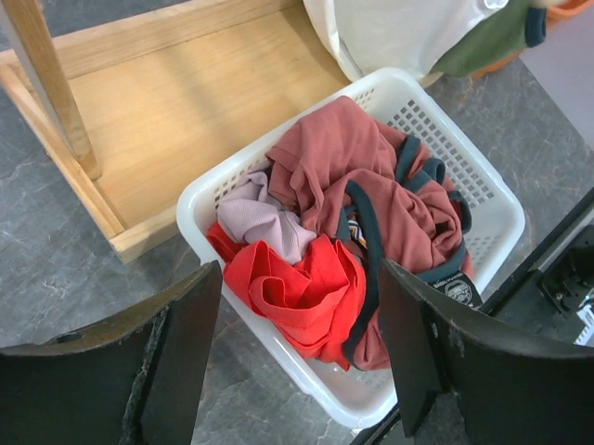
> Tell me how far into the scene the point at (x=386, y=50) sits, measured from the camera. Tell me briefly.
Roughly 46.9 cm from the viewpoint.
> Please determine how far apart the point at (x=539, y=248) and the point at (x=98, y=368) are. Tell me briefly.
I'd say 67.9 cm.
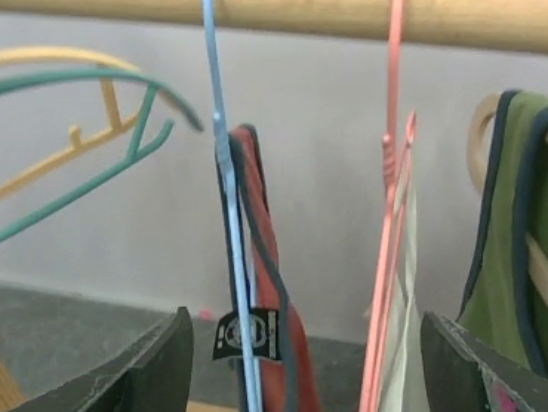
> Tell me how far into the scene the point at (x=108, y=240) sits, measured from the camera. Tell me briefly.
Roughly 79.4 cm from the viewpoint.
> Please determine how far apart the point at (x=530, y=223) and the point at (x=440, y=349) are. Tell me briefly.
I'd say 28.8 cm.
